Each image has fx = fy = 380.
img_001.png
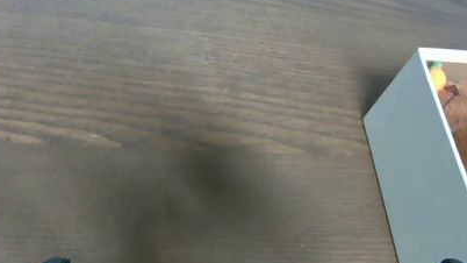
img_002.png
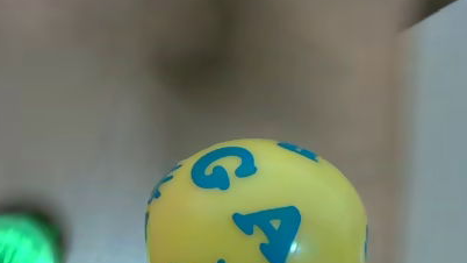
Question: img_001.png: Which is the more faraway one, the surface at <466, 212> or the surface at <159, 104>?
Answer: the surface at <159, 104>

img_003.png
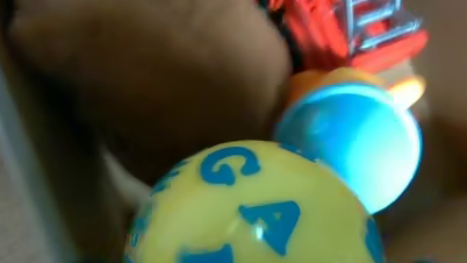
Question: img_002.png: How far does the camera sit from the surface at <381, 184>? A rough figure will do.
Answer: 0.26 metres

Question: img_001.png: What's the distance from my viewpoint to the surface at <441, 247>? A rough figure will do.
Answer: 0.25 metres

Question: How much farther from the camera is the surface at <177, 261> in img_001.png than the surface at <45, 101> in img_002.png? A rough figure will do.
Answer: 0.04 metres

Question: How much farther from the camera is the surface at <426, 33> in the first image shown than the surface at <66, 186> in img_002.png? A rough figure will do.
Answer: 0.22 metres

